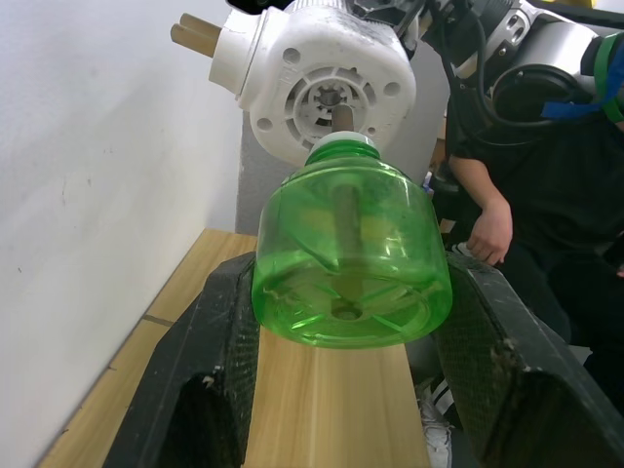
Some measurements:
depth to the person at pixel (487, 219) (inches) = 33.7
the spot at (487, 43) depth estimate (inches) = 10.1
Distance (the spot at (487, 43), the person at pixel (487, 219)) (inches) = 26.4
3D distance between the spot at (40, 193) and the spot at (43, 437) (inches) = 8.2
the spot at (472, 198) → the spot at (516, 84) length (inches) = 26.7
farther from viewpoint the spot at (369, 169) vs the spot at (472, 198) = spot at (472, 198)
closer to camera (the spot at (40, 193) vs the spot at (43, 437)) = spot at (40, 193)
